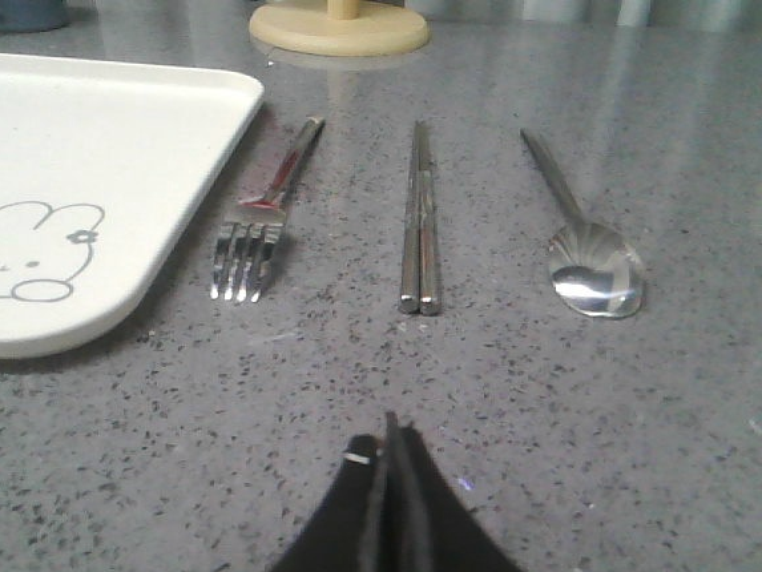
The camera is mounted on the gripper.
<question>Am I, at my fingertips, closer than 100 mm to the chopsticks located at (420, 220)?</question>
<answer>nope</answer>
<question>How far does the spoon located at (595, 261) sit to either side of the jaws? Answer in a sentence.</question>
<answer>The left/right gap between the gripper fingers and the spoon located at (595, 261) measures 85 mm right.</answer>
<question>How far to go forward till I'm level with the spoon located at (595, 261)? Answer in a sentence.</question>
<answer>The fingertips would draw level with the spoon located at (595, 261) after a forward move of 159 mm.</answer>
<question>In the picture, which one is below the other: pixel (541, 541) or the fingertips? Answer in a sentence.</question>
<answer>Pixel (541, 541) appears below the fingertips in the picture.</answer>
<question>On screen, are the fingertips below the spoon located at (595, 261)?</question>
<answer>Yep.</answer>
